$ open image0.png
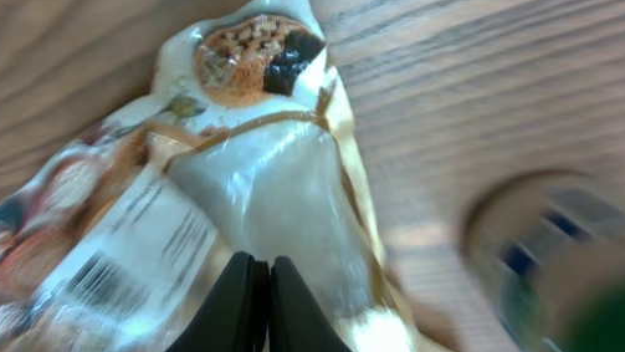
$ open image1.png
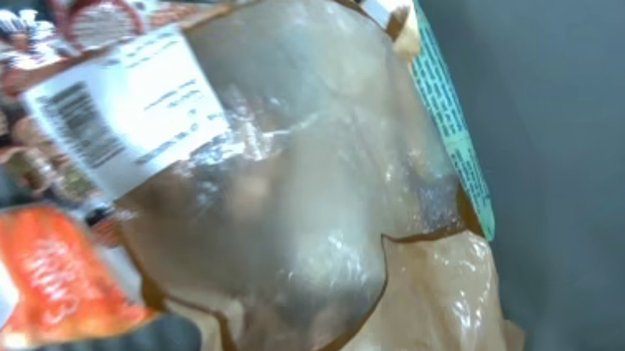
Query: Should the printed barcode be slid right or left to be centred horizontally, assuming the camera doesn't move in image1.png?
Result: Right.
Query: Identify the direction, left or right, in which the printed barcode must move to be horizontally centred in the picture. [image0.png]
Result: Right.
